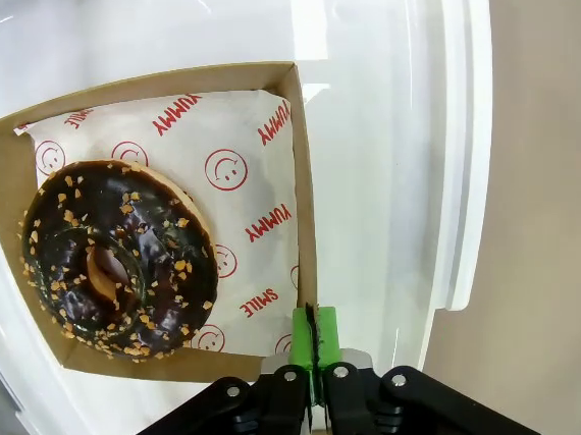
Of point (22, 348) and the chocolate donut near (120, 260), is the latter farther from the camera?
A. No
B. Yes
A
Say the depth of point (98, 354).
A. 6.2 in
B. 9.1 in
A
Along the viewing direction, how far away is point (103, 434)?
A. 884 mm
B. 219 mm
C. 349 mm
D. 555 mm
B
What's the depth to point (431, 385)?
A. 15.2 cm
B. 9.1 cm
B
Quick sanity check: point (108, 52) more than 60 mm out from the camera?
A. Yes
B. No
A
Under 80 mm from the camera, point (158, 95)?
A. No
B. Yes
A
